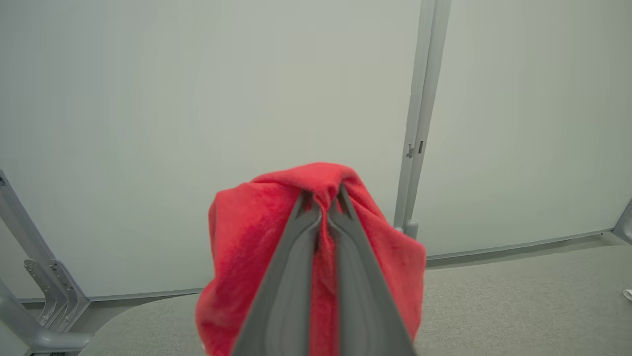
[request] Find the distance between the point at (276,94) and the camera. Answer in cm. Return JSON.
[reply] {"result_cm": 44.3}
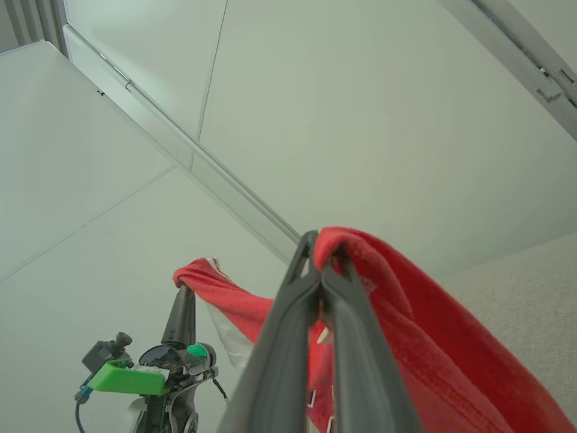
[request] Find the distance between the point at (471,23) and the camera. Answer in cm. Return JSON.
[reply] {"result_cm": 52.6}
